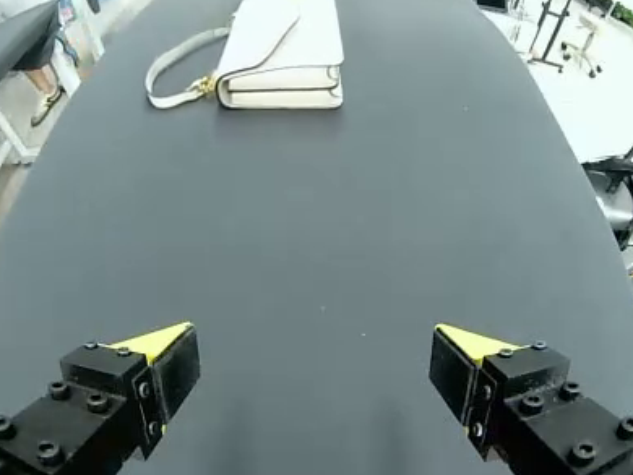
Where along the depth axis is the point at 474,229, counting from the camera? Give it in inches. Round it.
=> Maybe 12 inches.
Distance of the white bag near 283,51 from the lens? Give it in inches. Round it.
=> Close to 13 inches.
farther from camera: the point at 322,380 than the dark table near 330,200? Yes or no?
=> no
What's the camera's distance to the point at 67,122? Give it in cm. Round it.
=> I'd say 37 centimetres.
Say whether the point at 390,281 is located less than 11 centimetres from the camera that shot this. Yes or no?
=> no
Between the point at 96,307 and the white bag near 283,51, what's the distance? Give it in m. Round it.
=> Just about 0.32 metres.
